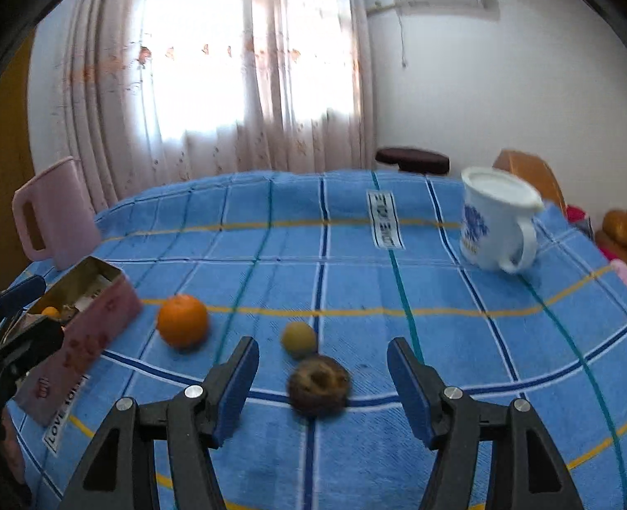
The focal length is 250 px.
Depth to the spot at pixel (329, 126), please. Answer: 1829 mm.
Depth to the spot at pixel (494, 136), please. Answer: 1588 mm.
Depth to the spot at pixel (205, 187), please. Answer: 393 mm.
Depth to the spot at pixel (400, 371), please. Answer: 90 mm.
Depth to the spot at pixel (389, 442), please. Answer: 110 mm.
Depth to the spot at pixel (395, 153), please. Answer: 1810 mm.
